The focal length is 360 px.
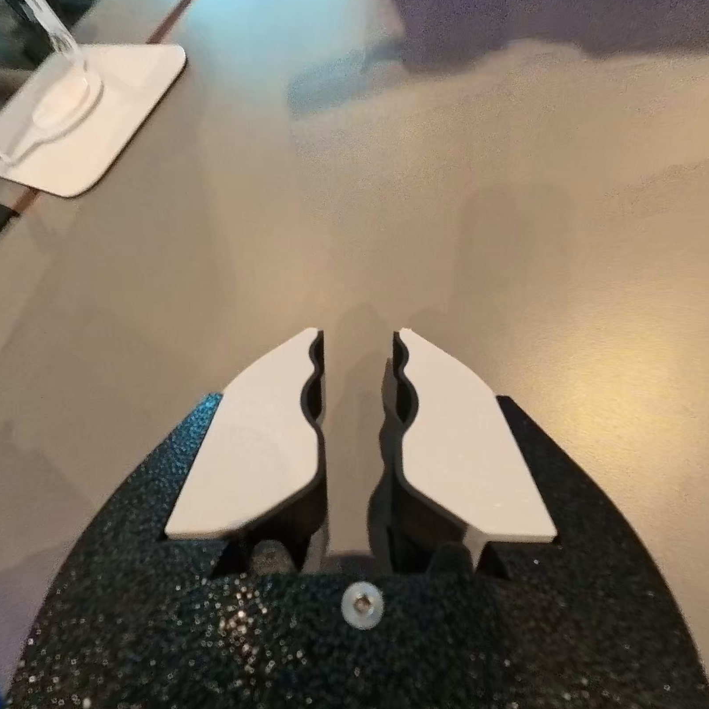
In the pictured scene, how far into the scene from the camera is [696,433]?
12.0 centimetres

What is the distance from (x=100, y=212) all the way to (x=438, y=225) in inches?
10.02

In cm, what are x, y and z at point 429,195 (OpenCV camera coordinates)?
(4.0, -8.5, 18.8)

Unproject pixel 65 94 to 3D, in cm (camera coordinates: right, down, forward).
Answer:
(-26.6, -24.0, 33.3)

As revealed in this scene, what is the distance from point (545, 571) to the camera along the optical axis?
0.186ft

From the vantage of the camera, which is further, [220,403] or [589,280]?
[589,280]

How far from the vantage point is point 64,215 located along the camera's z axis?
0.932 feet

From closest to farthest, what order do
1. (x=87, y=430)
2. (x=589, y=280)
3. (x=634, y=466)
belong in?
(x=634, y=466) → (x=589, y=280) → (x=87, y=430)

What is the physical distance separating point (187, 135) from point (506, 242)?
0.252m

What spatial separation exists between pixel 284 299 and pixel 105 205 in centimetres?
19.0

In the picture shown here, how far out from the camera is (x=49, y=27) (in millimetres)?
343

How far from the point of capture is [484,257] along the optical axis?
0.547ft

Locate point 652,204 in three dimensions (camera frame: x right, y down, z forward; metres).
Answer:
(0.128, -0.065, 0.152)

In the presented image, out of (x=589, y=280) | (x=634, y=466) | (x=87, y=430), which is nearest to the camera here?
(x=634, y=466)

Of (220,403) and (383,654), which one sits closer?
(383,654)

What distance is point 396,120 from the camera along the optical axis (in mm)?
215

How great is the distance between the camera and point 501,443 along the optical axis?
0.262ft

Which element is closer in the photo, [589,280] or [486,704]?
[486,704]

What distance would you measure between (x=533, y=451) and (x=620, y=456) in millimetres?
73

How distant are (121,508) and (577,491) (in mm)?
87

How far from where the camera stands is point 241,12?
0.317 m

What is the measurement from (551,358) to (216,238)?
199 mm

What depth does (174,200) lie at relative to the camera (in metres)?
0.249
